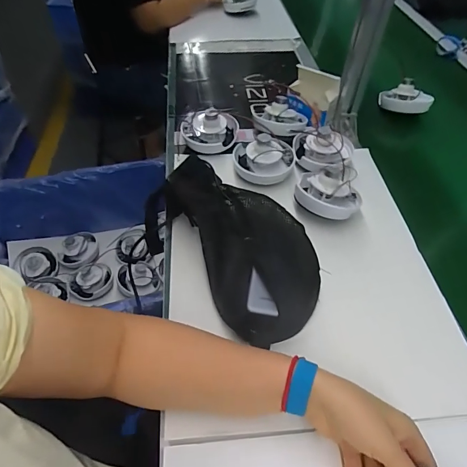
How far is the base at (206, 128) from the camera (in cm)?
68.8
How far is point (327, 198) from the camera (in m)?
0.55
